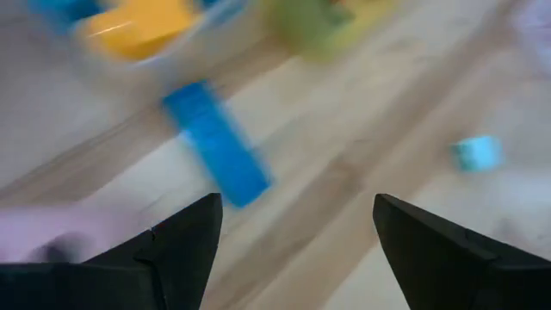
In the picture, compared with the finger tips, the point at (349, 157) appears higher.
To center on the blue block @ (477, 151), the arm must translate right.
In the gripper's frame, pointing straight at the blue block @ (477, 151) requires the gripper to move down.
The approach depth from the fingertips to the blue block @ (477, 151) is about 17 cm.
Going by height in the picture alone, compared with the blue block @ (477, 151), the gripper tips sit lower.
